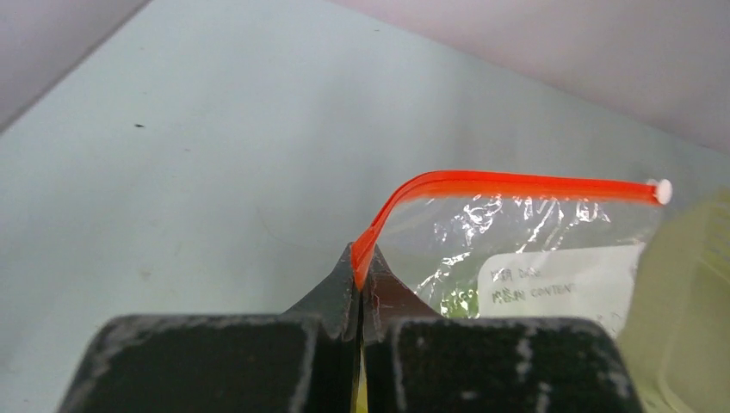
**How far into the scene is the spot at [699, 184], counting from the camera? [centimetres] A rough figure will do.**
56cm

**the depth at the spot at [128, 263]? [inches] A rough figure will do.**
12in

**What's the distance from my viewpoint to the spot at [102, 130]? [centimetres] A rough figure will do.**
35cm

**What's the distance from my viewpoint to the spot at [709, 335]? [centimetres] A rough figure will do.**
41cm

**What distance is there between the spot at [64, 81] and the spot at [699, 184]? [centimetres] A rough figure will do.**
84cm

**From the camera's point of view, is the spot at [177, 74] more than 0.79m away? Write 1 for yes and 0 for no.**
0

